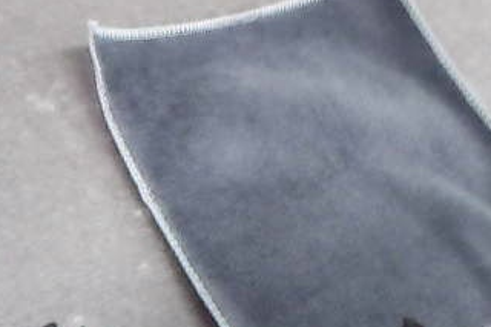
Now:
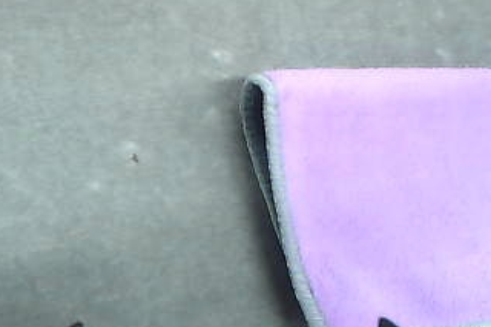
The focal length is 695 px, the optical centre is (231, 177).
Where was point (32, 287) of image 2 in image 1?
out of view
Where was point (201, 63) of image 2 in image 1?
[126, 226]
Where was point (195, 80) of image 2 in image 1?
[124, 243]
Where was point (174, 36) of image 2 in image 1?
[97, 209]
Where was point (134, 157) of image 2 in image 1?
out of view
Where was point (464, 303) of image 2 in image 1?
out of view
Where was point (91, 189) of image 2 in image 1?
out of view
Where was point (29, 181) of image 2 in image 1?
out of view
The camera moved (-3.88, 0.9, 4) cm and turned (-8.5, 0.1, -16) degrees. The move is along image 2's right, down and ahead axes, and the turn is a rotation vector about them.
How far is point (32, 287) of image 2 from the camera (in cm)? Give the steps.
Same point in image 1: out of view, so can't triangulate
Depth ≈ 25.4 cm
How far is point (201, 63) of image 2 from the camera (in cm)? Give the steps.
Same point in image 1: (126, 226)
Lens distortion: small
Corrected for the turn = (126, 226) rotated by (8.5, -0.1, 16) degrees = (129, 93)
Parallax in x = 129 − 201 = -72 px
Pixels from centre = 129 − 231 = -102 px
Depth = (focal length × move right − pixels from centre × move ahead) ÷ parallax = (695 × (-3.88) − (-102) × 4) ÷ (-72) = (-2696.6 − (-408)) ÷ (-72) = -2288.6 ÷ (-72) = 31.8 cm
